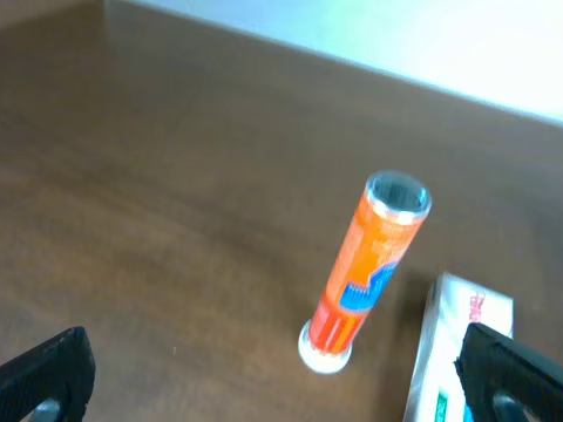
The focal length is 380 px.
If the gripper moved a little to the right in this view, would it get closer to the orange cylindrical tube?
yes
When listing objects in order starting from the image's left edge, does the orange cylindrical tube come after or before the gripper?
after
